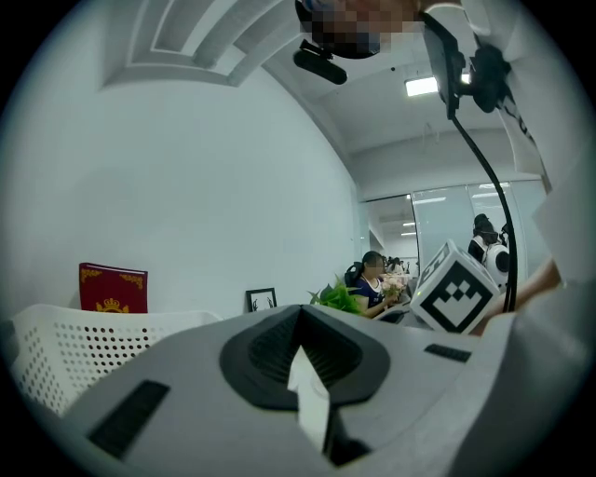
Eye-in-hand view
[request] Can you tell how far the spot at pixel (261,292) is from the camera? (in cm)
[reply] 59 cm
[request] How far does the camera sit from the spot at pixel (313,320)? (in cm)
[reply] 9 cm
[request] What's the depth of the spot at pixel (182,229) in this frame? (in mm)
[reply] 370 mm
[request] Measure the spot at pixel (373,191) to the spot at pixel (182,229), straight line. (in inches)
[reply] 98 in
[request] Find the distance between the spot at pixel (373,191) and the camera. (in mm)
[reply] 2111 mm
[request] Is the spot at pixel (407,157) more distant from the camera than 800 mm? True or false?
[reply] true
